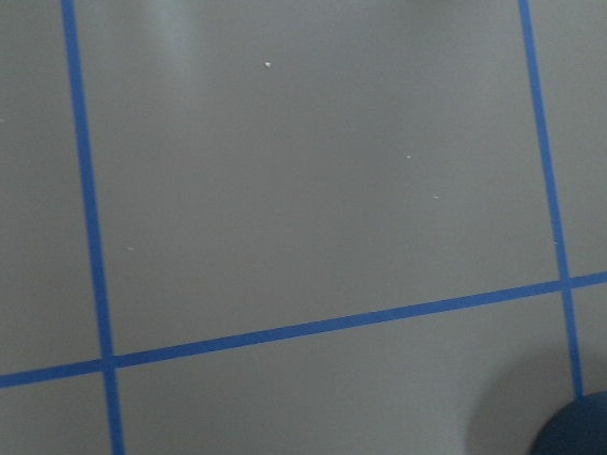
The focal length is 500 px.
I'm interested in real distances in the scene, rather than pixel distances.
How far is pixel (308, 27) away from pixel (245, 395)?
It comes to 315 millimetres.
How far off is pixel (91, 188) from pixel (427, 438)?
I'd say 352 millimetres.
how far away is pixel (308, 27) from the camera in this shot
425 millimetres or so.
